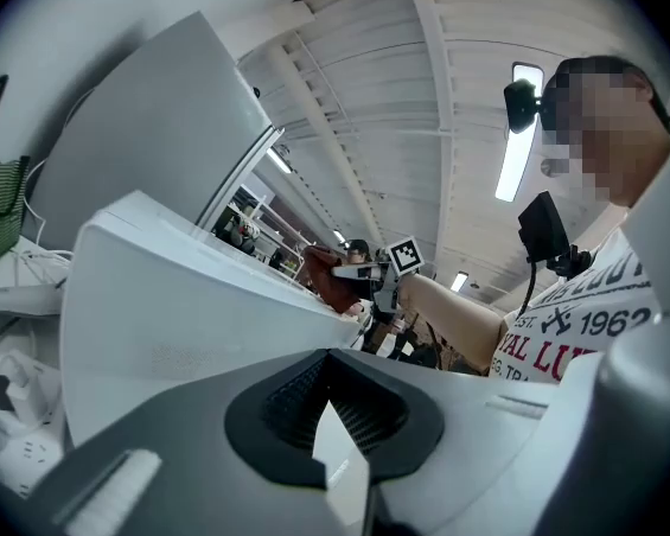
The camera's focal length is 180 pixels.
Q1. What distance separates point 363,227 from the camera? In metres, please. Digits only.
A1. 4.36

Q2. depth from camera for point 305,227
In metres, please. Digits only.
A2. 4.52

Q3. Determine whether point 350,339 is positioned farther from the camera than point 369,208. (Y/N)
A3. N

Q4. Could you estimate how far point 340,240 is from the camera? In metres, please. Digits only.
A4. 4.58

